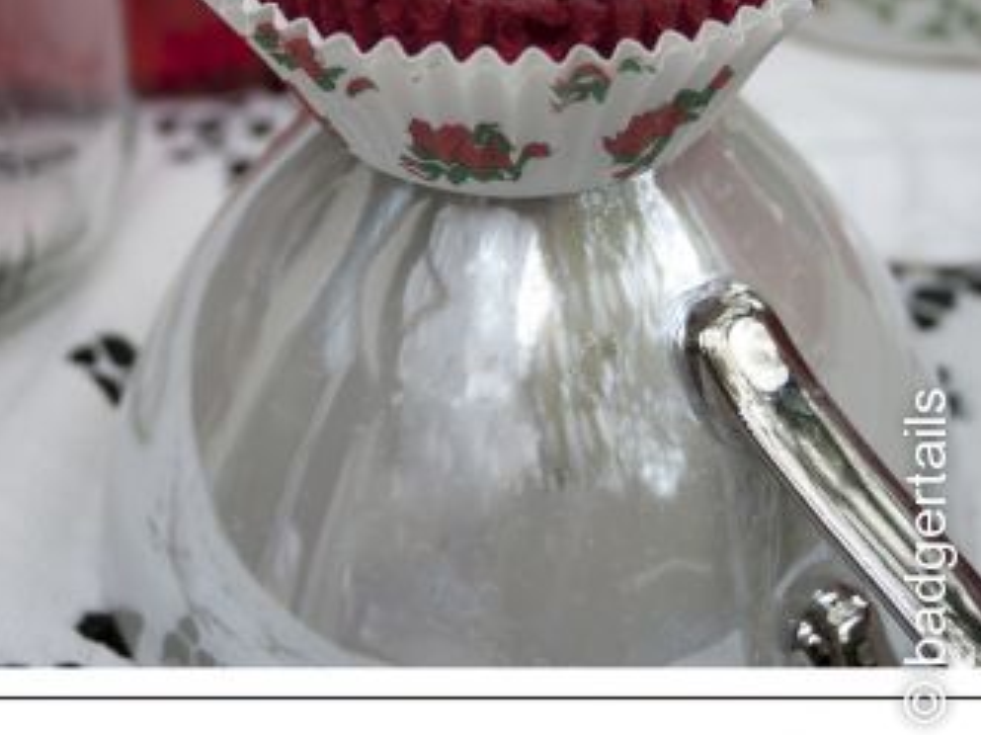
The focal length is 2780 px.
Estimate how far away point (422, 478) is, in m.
0.296
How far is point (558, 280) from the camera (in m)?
0.297
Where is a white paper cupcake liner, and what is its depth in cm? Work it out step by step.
Location: (529, 90)
Edges: (274, 66), (807, 13)
Span in the image = √((807 − 274)² + (66 − 13)²) = 536 px
True span ≈ 5.5 cm
Distance from the camera = focal length × true span / span in the image = 2780 × 5.5 / 536 = 28.5 cm
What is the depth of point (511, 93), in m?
0.277
